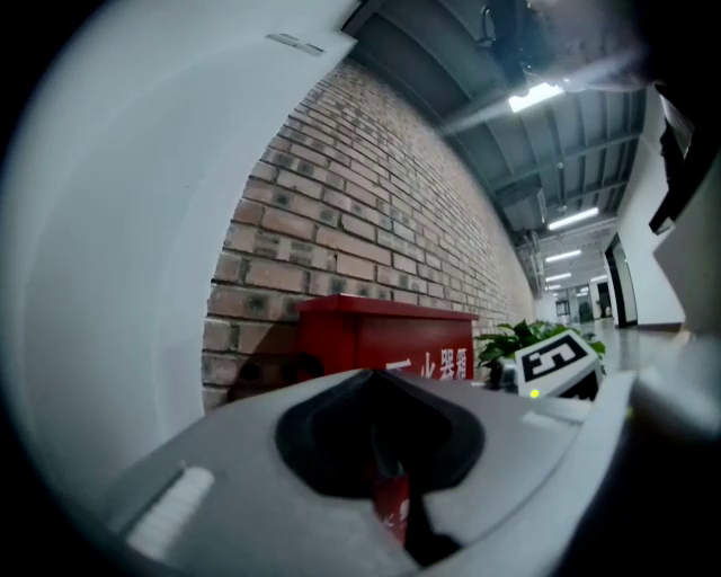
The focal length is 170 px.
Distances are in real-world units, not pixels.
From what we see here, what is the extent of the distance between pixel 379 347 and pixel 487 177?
320.7 cm

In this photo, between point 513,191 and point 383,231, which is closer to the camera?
point 383,231

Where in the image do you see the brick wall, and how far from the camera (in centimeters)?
(373,214), 50.6 centimeters

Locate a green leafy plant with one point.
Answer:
(524, 338)

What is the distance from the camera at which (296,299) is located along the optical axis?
1.073 feet

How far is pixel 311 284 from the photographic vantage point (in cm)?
35.2

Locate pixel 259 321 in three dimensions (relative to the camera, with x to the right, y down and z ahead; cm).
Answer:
(-19.5, 6.6, 27.8)

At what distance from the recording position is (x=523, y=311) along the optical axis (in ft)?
8.26

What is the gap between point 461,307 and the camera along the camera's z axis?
29.70 inches

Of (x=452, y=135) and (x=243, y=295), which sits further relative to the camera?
(x=452, y=135)

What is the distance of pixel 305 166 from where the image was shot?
15.36 inches

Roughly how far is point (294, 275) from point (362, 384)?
29.1 cm

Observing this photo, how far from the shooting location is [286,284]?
0.32 m

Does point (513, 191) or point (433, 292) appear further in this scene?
point (513, 191)

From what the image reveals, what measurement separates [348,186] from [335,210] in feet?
0.37

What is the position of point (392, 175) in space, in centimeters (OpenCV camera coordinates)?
(10.7, -45.5, 62.4)

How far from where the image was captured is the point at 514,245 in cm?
321.2

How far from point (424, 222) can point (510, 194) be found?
9.305ft

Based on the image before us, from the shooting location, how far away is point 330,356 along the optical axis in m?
0.17
